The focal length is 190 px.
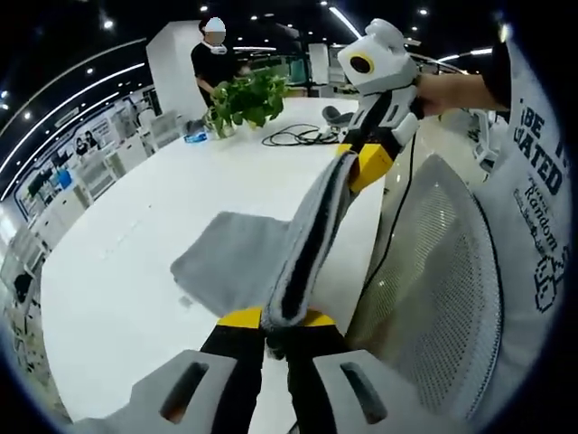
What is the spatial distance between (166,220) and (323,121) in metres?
0.847

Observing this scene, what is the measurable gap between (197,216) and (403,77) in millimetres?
462

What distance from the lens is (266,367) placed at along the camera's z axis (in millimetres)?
190

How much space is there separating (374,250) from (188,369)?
32.7 cm

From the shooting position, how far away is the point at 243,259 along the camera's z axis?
31.5 centimetres

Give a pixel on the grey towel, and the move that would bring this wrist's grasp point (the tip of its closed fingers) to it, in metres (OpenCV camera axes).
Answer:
[237, 261], offset (-0.075, 0.020, 0.188)

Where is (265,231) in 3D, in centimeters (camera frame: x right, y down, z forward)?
(-3.2, 2.1, 35.6)

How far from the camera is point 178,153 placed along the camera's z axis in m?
0.811

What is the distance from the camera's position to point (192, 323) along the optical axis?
0.239 meters

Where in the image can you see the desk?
(117,270)

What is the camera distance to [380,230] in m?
0.341

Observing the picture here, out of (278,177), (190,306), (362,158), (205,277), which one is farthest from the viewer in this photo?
(278,177)

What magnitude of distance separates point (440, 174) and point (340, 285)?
24.2 cm

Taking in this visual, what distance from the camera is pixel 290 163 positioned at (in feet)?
1.830

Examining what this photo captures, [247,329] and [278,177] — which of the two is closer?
[247,329]

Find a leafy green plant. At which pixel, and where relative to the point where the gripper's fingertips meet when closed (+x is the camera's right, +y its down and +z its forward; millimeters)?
(244, 94), offset (-147, -536, 493)

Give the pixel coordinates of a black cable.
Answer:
(293, 137)

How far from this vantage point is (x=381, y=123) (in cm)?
15.0

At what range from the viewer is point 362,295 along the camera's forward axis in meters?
0.254

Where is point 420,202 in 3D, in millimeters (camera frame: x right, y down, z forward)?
(236, -29, 266)

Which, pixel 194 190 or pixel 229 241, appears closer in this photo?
pixel 229 241
